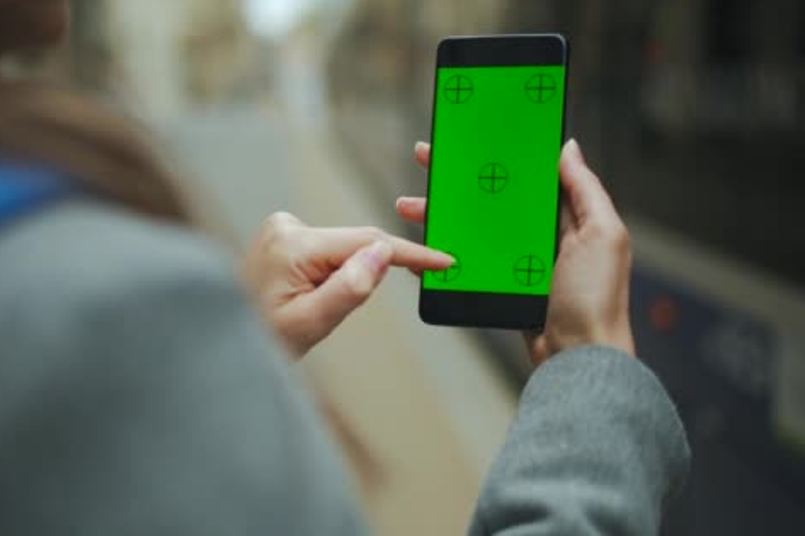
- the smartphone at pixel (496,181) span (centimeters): 14.8
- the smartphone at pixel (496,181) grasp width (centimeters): 6.4
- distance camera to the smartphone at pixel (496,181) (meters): 0.906
